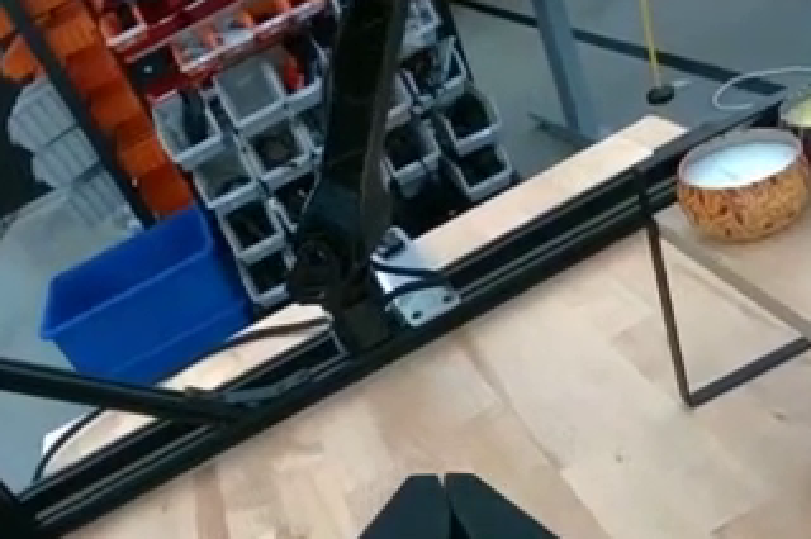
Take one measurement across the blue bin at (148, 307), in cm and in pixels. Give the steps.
Real size ≈ 51.5 cm
Edges: (64, 350), (233, 263)
Apparent size = √((233 - 64)² + (350 - 263)²) = 190 px
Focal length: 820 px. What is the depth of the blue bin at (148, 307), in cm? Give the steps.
Distance from the camera = focal length · real size / apparent size = 820 · 51.5 / 190 = 222.3 cm
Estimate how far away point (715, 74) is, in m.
2.73
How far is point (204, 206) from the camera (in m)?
2.34
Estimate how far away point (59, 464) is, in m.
0.78
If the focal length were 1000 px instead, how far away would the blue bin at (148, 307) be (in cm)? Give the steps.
Distance from the camera = focal length · real size / apparent size = 1000 · 51.5 / 190 = 271.1 cm
